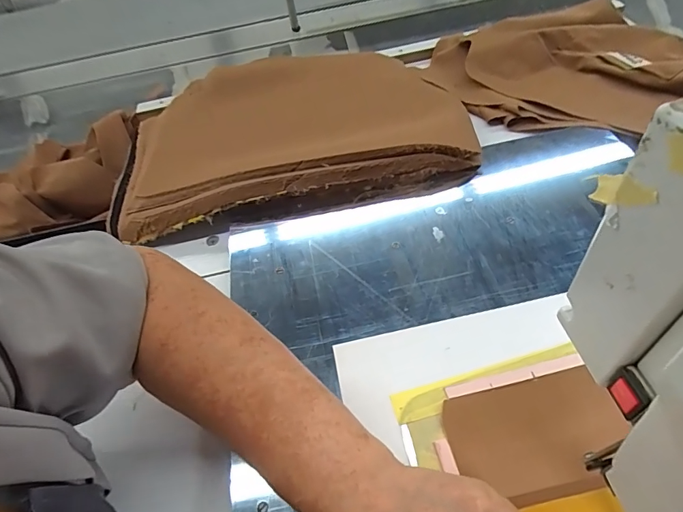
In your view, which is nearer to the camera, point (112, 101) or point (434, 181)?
point (434, 181)

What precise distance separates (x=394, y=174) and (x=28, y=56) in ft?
3.810

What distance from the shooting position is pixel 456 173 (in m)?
0.484

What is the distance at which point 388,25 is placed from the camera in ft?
2.857

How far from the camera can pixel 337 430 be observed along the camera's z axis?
26.2 cm

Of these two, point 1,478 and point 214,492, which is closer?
point 1,478

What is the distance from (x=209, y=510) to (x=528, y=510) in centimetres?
21.9

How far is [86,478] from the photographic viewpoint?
248mm

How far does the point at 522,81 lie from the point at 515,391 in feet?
1.512

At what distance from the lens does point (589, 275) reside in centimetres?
19.1

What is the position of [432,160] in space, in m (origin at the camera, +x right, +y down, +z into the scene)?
(0.099, -0.105, 0.468)

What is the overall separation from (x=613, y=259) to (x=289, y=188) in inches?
13.68

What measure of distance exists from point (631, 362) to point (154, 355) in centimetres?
26.5

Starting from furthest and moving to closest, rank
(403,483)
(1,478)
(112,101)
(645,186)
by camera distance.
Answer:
(112,101)
(403,483)
(1,478)
(645,186)

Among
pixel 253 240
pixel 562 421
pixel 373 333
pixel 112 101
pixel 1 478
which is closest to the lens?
pixel 1 478

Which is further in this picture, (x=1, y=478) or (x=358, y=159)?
(x=358, y=159)

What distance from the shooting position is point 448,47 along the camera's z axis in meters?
0.647

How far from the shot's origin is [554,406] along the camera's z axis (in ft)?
1.028

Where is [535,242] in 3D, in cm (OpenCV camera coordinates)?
(18.7, -1.3, 41.2)

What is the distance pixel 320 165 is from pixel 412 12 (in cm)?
58.5

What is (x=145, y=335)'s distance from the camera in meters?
0.285

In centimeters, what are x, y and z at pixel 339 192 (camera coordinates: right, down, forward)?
(-0.2, -7.2, 48.6)

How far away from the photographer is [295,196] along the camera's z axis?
479 mm
